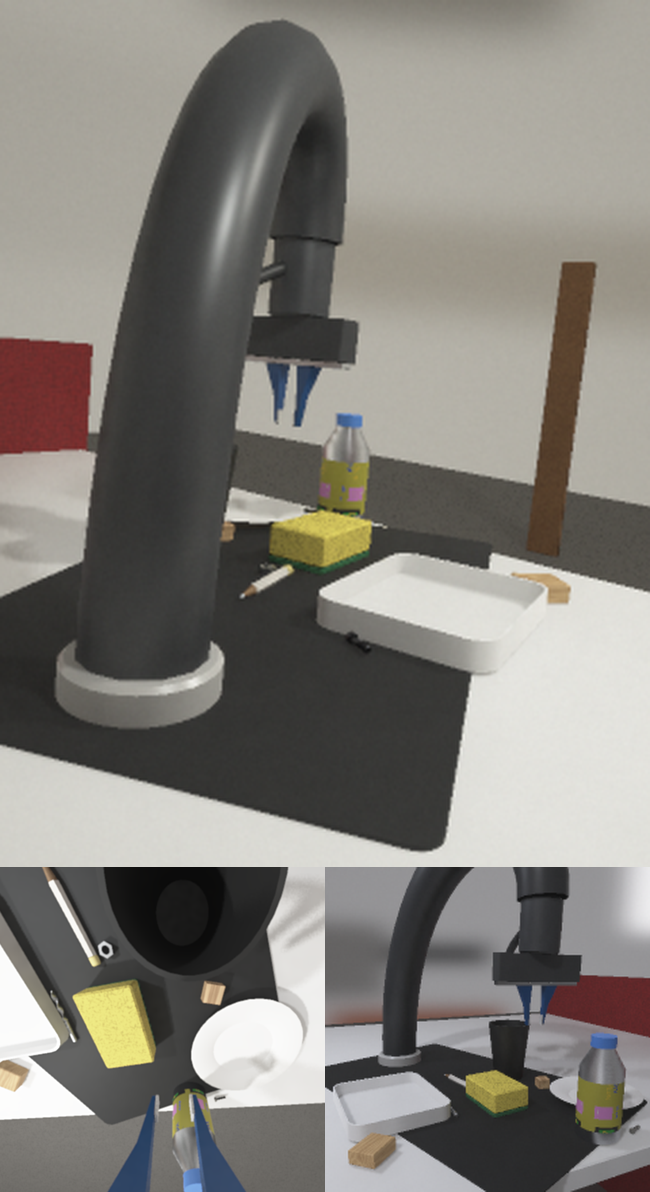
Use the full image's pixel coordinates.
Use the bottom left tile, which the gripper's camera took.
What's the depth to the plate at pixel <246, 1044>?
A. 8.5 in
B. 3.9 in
A. 8.5 in

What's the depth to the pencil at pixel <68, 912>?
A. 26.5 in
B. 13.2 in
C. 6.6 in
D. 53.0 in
C. 6.6 in

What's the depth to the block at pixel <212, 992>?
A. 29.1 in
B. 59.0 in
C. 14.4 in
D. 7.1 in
D. 7.1 in

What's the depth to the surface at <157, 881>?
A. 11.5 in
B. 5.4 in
B. 5.4 in

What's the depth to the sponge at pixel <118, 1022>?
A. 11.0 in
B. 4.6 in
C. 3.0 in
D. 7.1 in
D. 7.1 in

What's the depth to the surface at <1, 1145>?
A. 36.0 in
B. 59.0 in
B. 59.0 in

